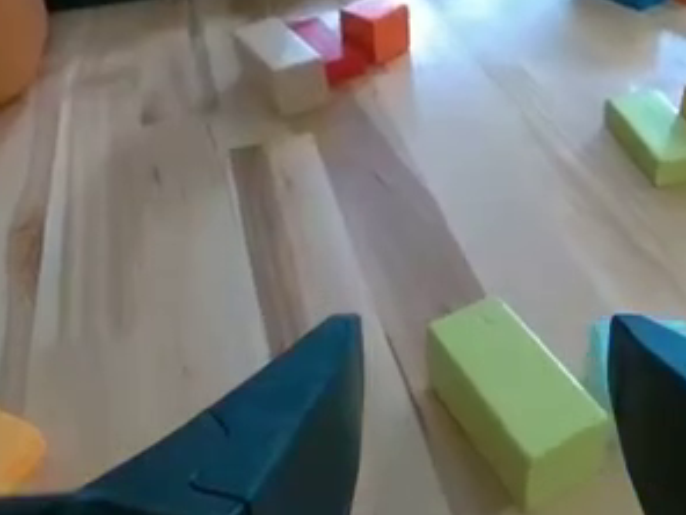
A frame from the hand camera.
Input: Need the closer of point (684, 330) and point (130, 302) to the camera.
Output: point (684, 330)
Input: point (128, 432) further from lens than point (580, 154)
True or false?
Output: false
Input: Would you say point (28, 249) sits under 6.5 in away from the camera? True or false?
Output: false
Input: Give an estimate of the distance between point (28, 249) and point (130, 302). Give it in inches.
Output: 2.6 in
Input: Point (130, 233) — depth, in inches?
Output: 13.7 in
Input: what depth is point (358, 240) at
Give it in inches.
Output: 13.0 in
